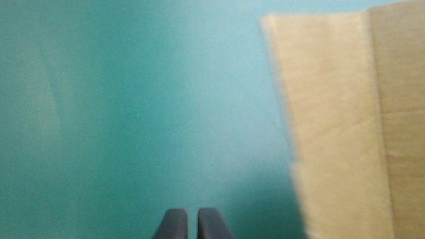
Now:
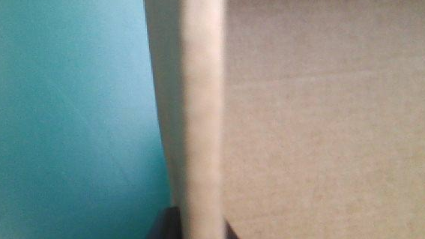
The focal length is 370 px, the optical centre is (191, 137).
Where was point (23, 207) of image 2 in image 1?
[247, 185]
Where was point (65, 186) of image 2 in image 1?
[276, 173]
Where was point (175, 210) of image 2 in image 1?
on the gripper
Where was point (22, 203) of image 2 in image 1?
[247, 182]
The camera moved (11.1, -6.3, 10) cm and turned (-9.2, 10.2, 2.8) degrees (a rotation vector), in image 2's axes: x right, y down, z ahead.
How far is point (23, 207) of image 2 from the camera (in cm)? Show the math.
In image 1: (247, 185)
Lens distortion: small
Without the rotation = (247, 185) rotated by (9.2, -10.2, -2.8) degrees = (181, 124)
Disparity in x = 181 − 23 = 158 px
Pixels from centre = 181 − 191 = -10 px
Depth = (focal length × move right − pixels from centre × move ahead) ÷ disparity = (370 × 11.1 − (-10) × 10) ÷ 158 = (4107 − (-100)) ÷ 158 = 4207 ÷ 158 = 26.6 cm
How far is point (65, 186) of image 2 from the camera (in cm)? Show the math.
In image 1: (276, 173)
Lens distortion: small
Without the rotation = (276, 173) rotated by (9.2, -10.2, -2.8) degrees = (209, 111)
Disparity in x = 209 − 65 = 144 px
Pixels from centre = 209 − 191 = 18 px
Depth = (focal length × move right − pixels from centre × move ahead) ÷ disparity = (370 × 11.1 − 18 × 10) ÷ 144 = (4107 − 180) ÷ 144 = 3927 ÷ 144 = 27.3 cm
